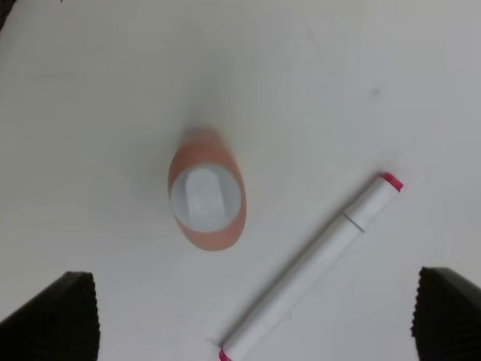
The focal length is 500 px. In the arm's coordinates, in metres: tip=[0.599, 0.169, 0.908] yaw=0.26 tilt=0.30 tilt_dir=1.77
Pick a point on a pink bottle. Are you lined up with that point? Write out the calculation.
Pink bottle: pixel (207, 189)
Where the gripper would land: (239, 188)
Offset right in the picture ≈ -0.013 m
Offset up in the picture ≈ 0.016 m
Picture right, in the arm's axes = (cos(yaw), sin(yaw)) = (cos(0.26), sin(0.26)) = (0.966, 0.257)
Picture up, in the arm's axes = (-sin(yaw), cos(yaw)) = (-0.257, 0.966)
Move = offset right × picture right + offset up × picture up = -0.013 × (0.966, 0.257) + 0.016 × (-0.257, 0.966) = (-0.017, 0.012) m
New position = tip + move = (0.599, 0.169) + (-0.017, 0.012) = (0.582, 0.181) m
Distance to move = √((-0.017)² + 0.012²) = 0.021 m
Lined up (within 0.02 m)? 0.021 ≥ 0.02, so no
